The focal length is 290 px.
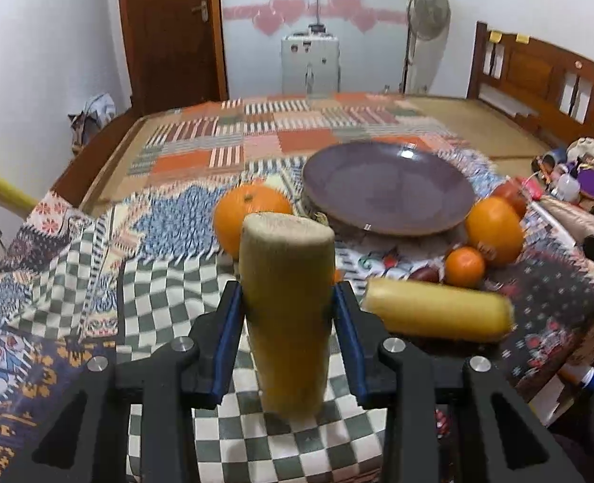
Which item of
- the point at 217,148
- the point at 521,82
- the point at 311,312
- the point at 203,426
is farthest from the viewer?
the point at 521,82

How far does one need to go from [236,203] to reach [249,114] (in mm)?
978

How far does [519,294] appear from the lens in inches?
7.88

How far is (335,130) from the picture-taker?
3.028ft

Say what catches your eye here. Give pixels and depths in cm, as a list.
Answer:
- yellow cane stick (287,304): 10.5 cm
- empty purple plate (389,189): 30.9 cm

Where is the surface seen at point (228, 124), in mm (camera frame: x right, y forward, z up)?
(-251, 987, 425)

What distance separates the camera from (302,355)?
0.375ft

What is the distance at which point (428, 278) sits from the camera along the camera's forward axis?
207mm

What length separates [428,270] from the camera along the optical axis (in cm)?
21.1

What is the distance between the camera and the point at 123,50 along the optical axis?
187.4cm

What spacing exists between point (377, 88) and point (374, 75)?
0.374 feet

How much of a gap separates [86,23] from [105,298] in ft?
7.856

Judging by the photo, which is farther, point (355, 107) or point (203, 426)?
point (355, 107)

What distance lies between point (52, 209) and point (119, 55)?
240.1 cm

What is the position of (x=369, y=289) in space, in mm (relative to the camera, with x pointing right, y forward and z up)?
(46, 180, -31)

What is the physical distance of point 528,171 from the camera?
75.6 cm

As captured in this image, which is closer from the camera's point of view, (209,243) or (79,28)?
(209,243)

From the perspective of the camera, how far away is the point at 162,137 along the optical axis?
3.065 ft
